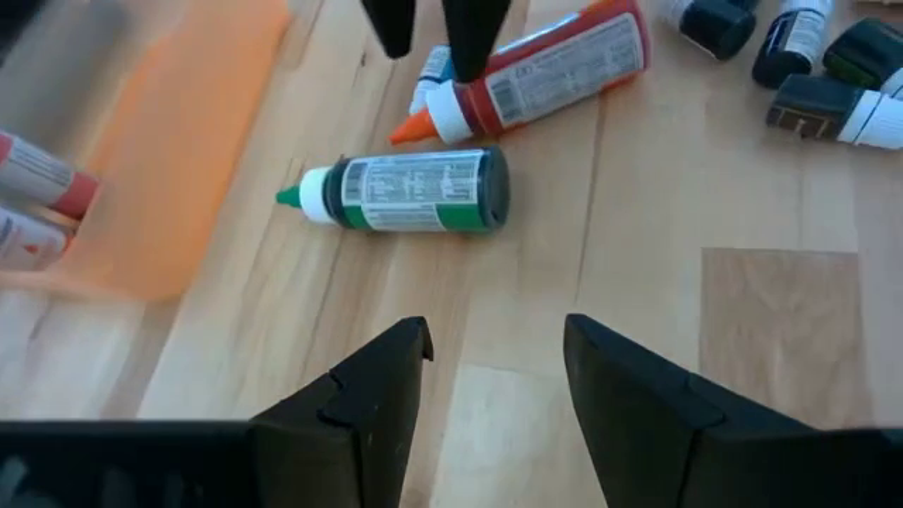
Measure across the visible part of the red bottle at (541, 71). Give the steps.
True span ≈ 12.1 cm
Endpoints: (391, 136), (645, 27)
Span in pixels = √((645 - 391)² + (136 - 27)²) = 276 px
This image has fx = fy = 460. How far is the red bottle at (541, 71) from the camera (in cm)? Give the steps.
Distance from the camera = focal length × true span / span in pixels = 460 × 12.1 / 276 = 20.2 cm
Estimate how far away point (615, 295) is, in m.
0.174
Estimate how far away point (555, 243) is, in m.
0.191
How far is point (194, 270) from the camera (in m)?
0.265
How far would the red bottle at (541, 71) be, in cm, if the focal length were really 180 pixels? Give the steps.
Distance from the camera = focal length × true span / span in pixels = 180 × 12.1 / 276 = 7.9 cm
